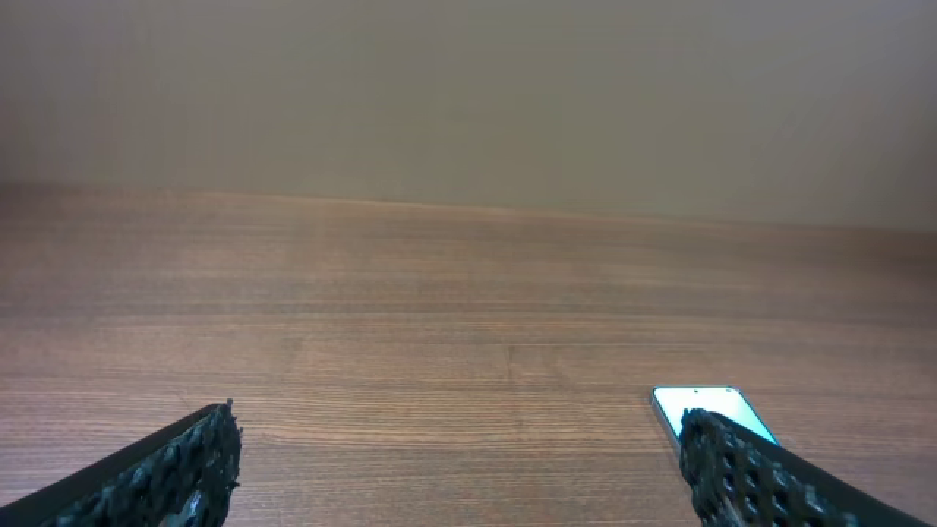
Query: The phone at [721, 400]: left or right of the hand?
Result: right
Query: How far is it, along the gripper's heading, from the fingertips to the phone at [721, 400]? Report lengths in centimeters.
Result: 19.6 cm
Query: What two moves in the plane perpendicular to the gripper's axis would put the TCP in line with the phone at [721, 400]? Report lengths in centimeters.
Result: 18.5 cm right / 16.9 cm down
